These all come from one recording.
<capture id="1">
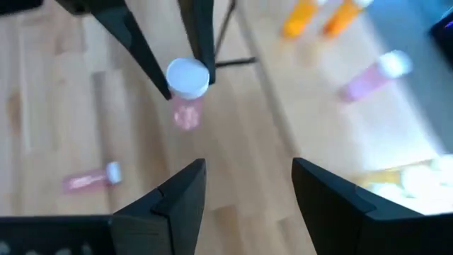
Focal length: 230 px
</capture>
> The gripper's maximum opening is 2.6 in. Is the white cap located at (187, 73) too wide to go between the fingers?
No.
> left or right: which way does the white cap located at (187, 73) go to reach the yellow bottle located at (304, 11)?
right
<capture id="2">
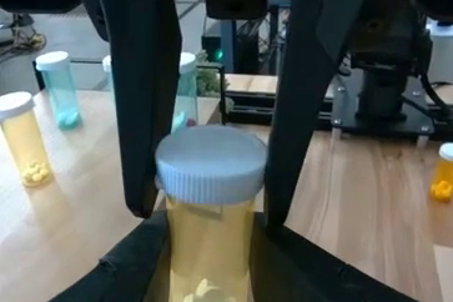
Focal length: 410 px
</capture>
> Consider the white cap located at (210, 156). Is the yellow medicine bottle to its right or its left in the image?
left
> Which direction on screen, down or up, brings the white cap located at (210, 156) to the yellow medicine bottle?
up
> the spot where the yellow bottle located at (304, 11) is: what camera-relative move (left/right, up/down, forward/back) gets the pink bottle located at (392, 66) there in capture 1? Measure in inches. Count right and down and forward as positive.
(-3.0, -2.7, 1.2)
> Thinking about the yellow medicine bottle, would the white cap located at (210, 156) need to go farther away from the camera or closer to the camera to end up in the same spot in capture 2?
farther
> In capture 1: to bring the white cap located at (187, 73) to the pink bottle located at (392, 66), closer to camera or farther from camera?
farther
